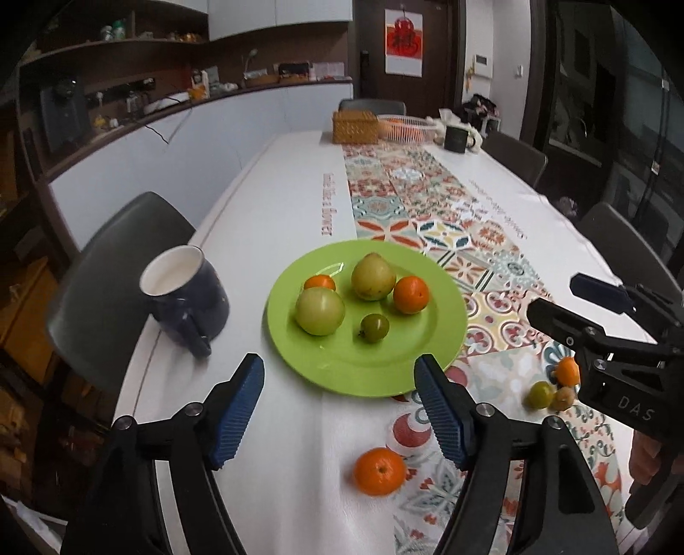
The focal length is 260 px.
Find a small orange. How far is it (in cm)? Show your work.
Position in the image: (319, 282)
Endpoints: (305, 281), (335, 283)
Span in pixels = √((335 − 305)² + (283 − 281)²) = 30 px
Physical span ≈ 3.4 cm
Distance = focal length × physical span ÷ span in pixels = 260 × 3.4 ÷ 30 = 29.5 cm
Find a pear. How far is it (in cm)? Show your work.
Position in the image: (373, 276)
Endpoints: (356, 295), (388, 263)
Span in pixels = √((388 − 356)² + (295 − 263)²) = 45 px
Physical span ≈ 5.0 cm
Distance = focal length × physical span ÷ span in pixels = 260 × 5.0 ÷ 45 = 28.9 cm
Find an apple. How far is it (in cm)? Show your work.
Position in the image: (319, 311)
Endpoints: (296, 301), (342, 322)
Span in pixels = √((342 − 296)² + (322 − 301)²) = 51 px
Physical span ≈ 4.9 cm
Distance = focal length × physical span ÷ span in pixels = 260 × 4.9 ÷ 51 = 25.0 cm
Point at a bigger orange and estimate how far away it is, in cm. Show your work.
Position in the image: (411, 293)
Endpoints: (396, 309), (424, 282)
Span in pixels = √((424 − 396)² + (309 − 282)²) = 39 px
Physical span ≈ 4.2 cm
Distance = focal length × physical span ÷ span in pixels = 260 × 4.2 ÷ 39 = 28.0 cm
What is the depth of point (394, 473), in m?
0.151
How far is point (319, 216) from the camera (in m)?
0.450
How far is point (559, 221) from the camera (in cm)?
48.0
